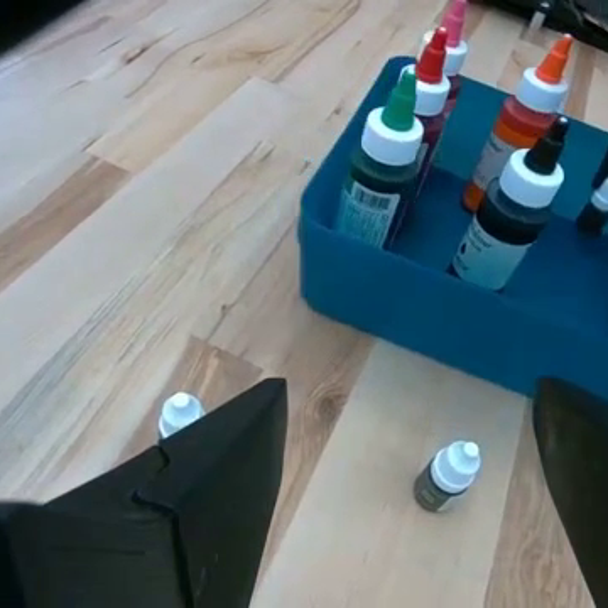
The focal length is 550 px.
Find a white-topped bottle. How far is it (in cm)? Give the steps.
Position in the image: (450, 473)
Opposite edges: (431, 460), (465, 489)
Size in pixels = sqrt((465 - 431)^2 + (489 - 460)^2) = 45 px
Physical size ≈ 1.9 cm
Depth = focal length * physical size / size in pixels = 550 * 1.9 / 45 = 23.2 cm
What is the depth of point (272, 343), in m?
0.286
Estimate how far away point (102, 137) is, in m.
0.354
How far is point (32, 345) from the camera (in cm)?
25.5
